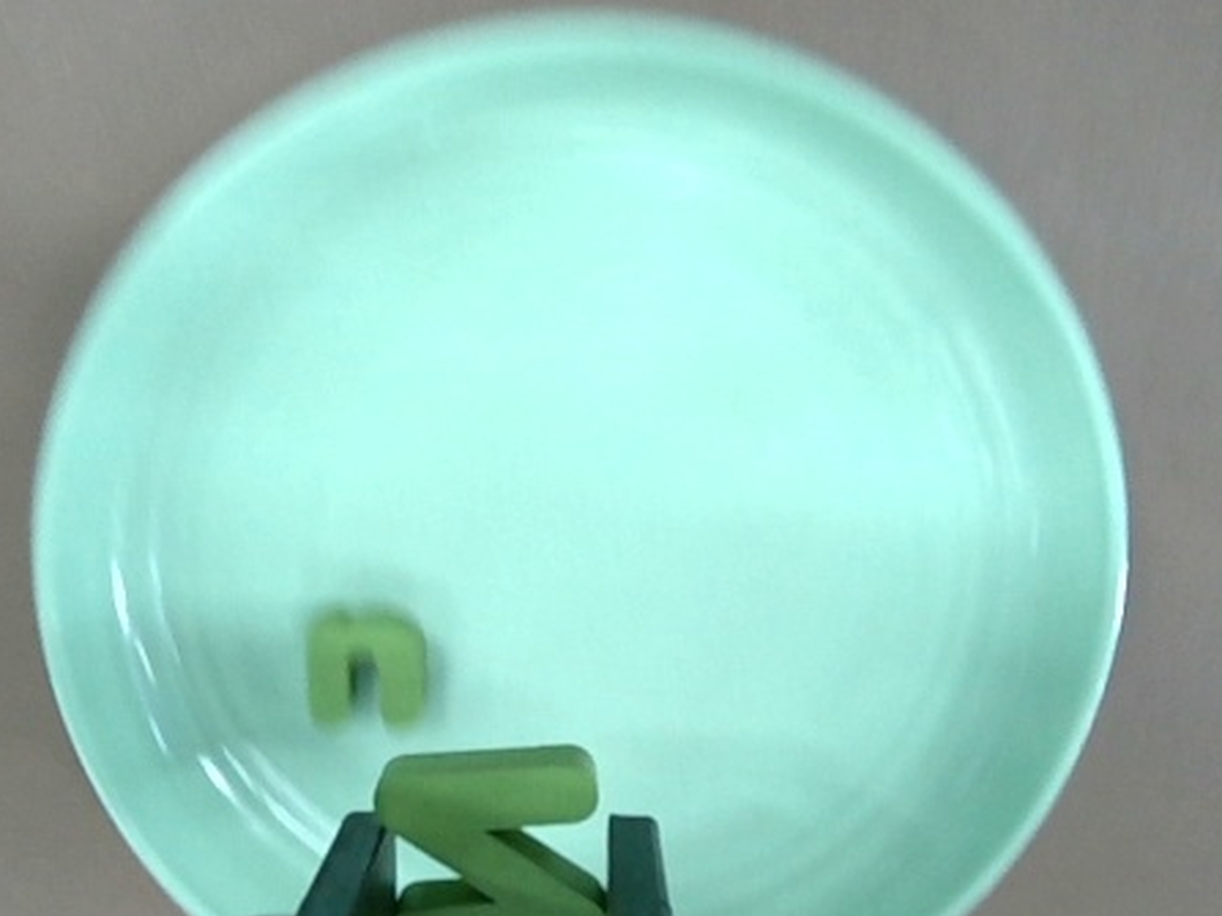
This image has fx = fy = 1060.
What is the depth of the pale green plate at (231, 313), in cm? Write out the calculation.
Actual size ≈ 19.2 cm
Opposite edges: (46, 429), (1125, 548)
Size in pixels = √((1125 − 46)² + (548 − 429)²) = 1086 px
Depth = focal length × actual size ÷ size in pixels = 1060 × 19.2 ÷ 1086 = 18.7 cm
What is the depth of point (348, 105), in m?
0.170
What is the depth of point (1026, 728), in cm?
20.7
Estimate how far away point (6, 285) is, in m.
0.202
